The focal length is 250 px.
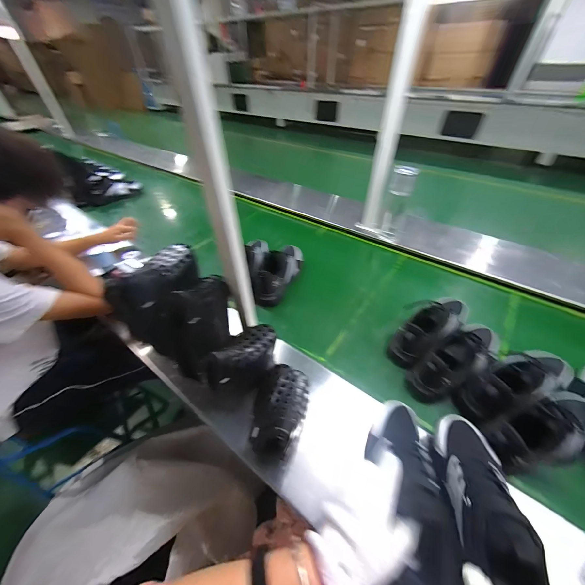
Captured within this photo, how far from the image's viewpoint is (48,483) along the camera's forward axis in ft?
3.525

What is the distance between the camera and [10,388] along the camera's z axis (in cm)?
63.7

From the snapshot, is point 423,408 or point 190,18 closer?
point 190,18

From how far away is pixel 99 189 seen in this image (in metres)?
1.258

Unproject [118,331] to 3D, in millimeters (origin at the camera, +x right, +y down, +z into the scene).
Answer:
(-442, 98, 632)

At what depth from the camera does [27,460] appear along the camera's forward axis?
1049 millimetres

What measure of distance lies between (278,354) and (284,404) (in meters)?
0.141

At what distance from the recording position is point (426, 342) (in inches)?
21.74

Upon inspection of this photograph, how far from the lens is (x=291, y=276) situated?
2.575 ft

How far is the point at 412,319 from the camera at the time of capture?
1.922 feet

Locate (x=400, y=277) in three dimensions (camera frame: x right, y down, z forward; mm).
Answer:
(360, -51, 833)

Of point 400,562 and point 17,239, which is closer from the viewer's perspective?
point 400,562

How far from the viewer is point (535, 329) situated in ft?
2.174

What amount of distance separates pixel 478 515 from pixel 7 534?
1589 millimetres

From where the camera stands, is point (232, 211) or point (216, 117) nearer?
point (216, 117)

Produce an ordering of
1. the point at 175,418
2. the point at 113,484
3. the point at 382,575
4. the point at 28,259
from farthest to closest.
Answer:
the point at 175,418, the point at 28,259, the point at 113,484, the point at 382,575

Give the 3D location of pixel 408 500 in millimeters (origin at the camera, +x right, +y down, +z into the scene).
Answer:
(153, 276, 330)

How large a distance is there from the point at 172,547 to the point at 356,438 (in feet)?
2.045

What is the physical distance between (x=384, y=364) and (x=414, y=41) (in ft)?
2.669

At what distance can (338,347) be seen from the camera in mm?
633

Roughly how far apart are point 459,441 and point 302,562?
0.957 feet

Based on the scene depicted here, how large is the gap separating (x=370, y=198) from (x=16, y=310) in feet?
3.422

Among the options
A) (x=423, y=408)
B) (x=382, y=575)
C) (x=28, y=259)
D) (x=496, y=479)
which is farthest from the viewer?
(x=28, y=259)
